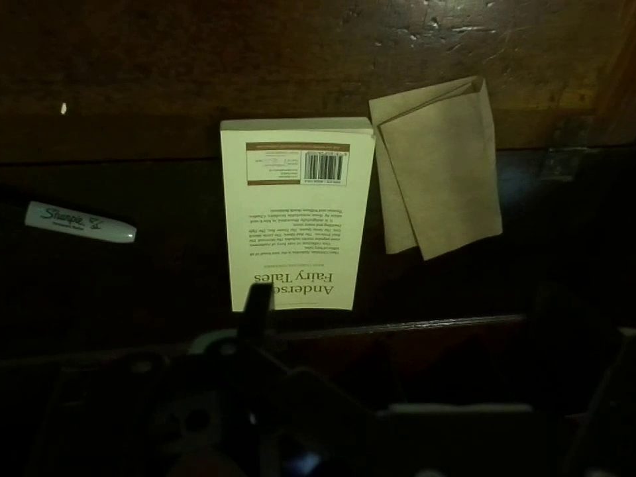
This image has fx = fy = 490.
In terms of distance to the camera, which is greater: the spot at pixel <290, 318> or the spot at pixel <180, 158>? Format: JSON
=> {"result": "spot at pixel <290, 318>"}
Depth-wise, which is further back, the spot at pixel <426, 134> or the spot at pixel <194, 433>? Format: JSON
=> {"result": "spot at pixel <426, 134>"}
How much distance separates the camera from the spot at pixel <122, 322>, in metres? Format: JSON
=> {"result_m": 0.507}
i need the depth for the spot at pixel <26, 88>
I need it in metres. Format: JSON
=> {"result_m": 0.373}
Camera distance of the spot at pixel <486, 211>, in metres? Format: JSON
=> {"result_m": 0.501}
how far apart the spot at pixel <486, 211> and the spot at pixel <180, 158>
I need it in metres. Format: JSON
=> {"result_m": 0.306}
